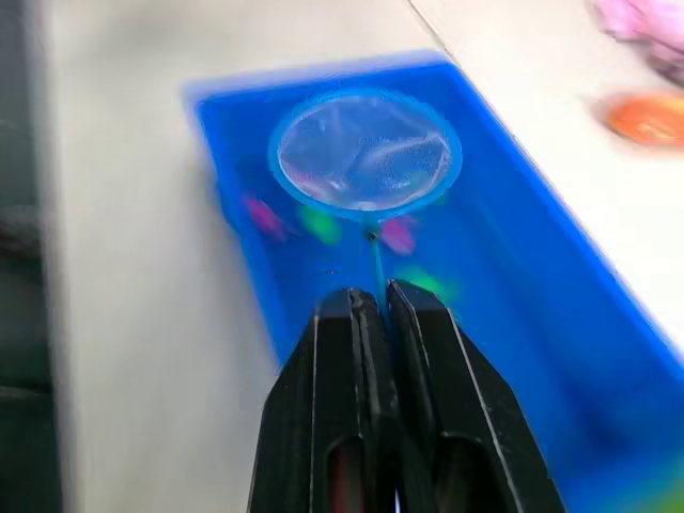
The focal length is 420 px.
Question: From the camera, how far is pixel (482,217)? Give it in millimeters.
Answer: That's 285 mm.

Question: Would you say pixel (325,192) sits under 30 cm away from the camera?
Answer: yep

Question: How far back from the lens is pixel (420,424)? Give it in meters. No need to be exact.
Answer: Close to 0.06 m.

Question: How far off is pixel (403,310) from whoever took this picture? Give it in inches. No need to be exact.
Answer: 3 in.

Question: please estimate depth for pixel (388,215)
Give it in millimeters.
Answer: Roughly 156 mm.

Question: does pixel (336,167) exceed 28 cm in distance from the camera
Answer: nope

